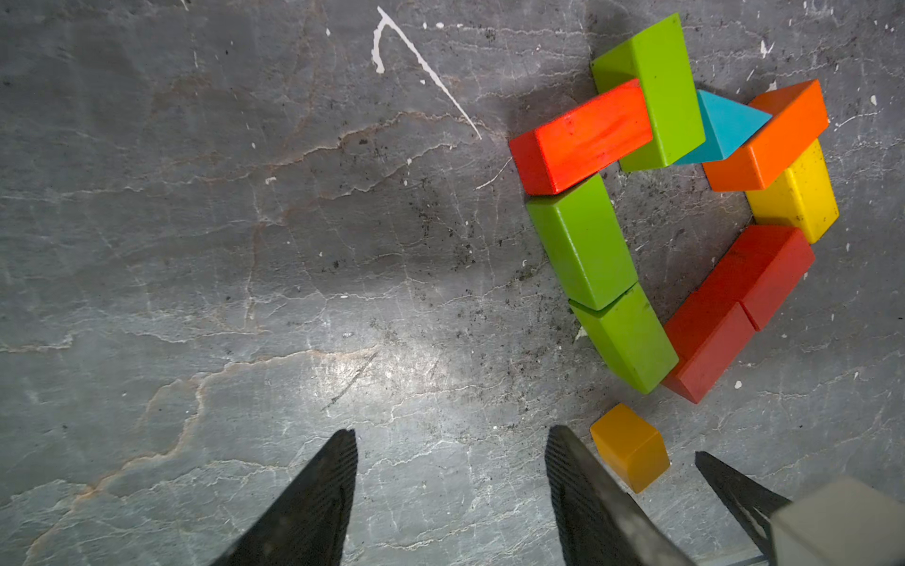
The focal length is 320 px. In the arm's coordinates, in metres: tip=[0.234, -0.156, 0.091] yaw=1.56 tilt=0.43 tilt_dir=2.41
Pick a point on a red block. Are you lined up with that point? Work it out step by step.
Red block: pixel (595, 134)
Where the gripper would land: (408, 350)
Offset right in the image ≈ 0.084 m
Offset up in the image ≈ 0.101 m
Image right, in the arm's axes = (cos(yaw), sin(yaw)) = (cos(1.56), sin(1.56)) = (0.011, 1.000)
Image up, in the arm's axes = (-sin(yaw), cos(yaw)) = (-1.000, 0.011)
Move = offset right × image right + offset up × image up = 0.084 × (0.011, 1.000) + 0.101 × (-1.000, 0.011) = (-0.100, 0.085) m
New position = tip + move = (0.234, -0.156) + (-0.100, 0.085) = (0.134, -0.071) m
Distance to move = √((-0.100)² + 0.085²) = 0.131 m
Lined up (within 0.02 m)? 0.131 ≥ 0.02, so no
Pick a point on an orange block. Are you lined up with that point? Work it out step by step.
Orange block: pixel (759, 162)
Where the gripper would land: (408, 350)
Offset right in the image ≈ 0.194 m
Offset up in the image ≈ 0.095 m
Image right, in the arm's axes = (cos(yaw), sin(yaw)) = (cos(1.56), sin(1.56)) = (0.011, 1.000)
Image up, in the arm's axes = (-sin(yaw), cos(yaw)) = (-1.000, 0.011)
Move = offset right × image right + offset up × image up = 0.194 × (0.011, 1.000) + 0.095 × (-1.000, 0.011) = (-0.093, 0.195) m
New position = tip + move = (0.234, -0.156) + (-0.093, 0.195) = (0.141, 0.039) m
Distance to move = √((-0.093)² + 0.195²) = 0.216 m
Lined up (within 0.02 m)? 0.216 ≥ 0.02, so no
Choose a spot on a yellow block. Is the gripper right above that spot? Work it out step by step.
Yellow block: pixel (627, 439)
Where the gripper would land: (408, 350)
Offset right in the image ≈ 0.132 m
Offset up in the image ≈ -0.062 m
Image right, in the arm's axes = (cos(yaw), sin(yaw)) = (cos(1.56), sin(1.56)) = (0.011, 1.000)
Image up, in the arm's axes = (-sin(yaw), cos(yaw)) = (-1.000, 0.011)
Move = offset right × image right + offset up × image up = 0.132 × (0.011, 1.000) + (-0.062) × (-1.000, 0.011) = (0.063, 0.131) m
New position = tip + move = (0.234, -0.156) + (0.063, 0.131) = (0.297, -0.025) m
Distance to move = √(0.063² + 0.131²) = 0.145 m
Lined up (within 0.02 m)? 0.145 ≥ 0.02, so no
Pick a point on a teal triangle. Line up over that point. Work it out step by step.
Teal triangle: pixel (733, 120)
Where the gripper would land: (408, 350)
Offset right in the image ≈ 0.171 m
Offset up in the image ≈ 0.113 m
Image right, in the arm's axes = (cos(yaw), sin(yaw)) = (cos(1.56), sin(1.56)) = (0.011, 1.000)
Image up, in the arm's axes = (-sin(yaw), cos(yaw)) = (-1.000, 0.011)
Move = offset right × image right + offset up × image up = 0.171 × (0.011, 1.000) + 0.113 × (-1.000, 0.011) = (-0.111, 0.172) m
New position = tip + move = (0.234, -0.156) + (-0.111, 0.172) = (0.123, 0.016) m
Distance to move = √((-0.111)² + 0.172²) = 0.205 m
Lined up before the move (within 0.02 m)? 0.205 ≥ 0.02, so no
